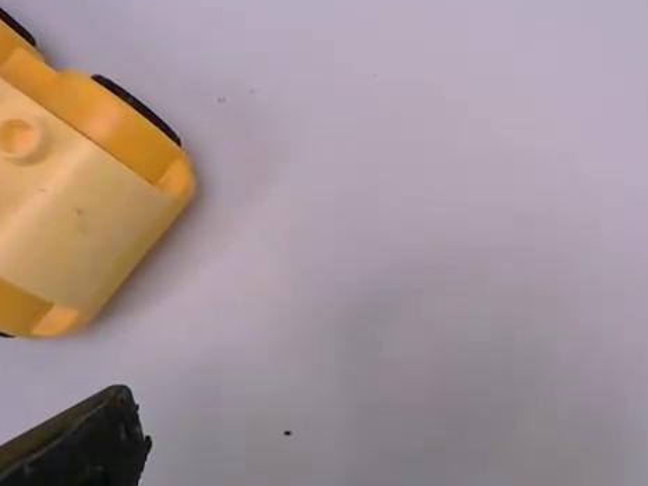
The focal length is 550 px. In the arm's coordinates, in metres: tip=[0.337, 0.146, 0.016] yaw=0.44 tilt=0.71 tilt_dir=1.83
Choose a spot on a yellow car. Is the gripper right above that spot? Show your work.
Yellow car: at (74, 178)
Going straight down, the gripper lands at: (376, 391)
Offset right in the picture: about -0.068 m
Offset up in the picture: about 0.046 m
Picture right, in the arm's axes = (cos(yaw), sin(yaw)) = (cos(0.44), sin(0.44)) = (0.905, 0.426)
Picture up, in the arm's axes = (-sin(yaw), cos(yaw)) = (-0.426, 0.905)
Move = offset right * picture right + offset up * picture up = -0.068 * (0.905, 0.426) + 0.046 * (-0.426, 0.905) = (-0.081, 0.013) m
New position = tip + move = (0.337, 0.146) + (-0.081, 0.013) = (0.256, 0.159) m
Length of the move = sqrt((-0.081)^2 + 0.013^2) = 0.082 m
Lined up (within 0.02 m)? 0.082 >= 0.02, so no
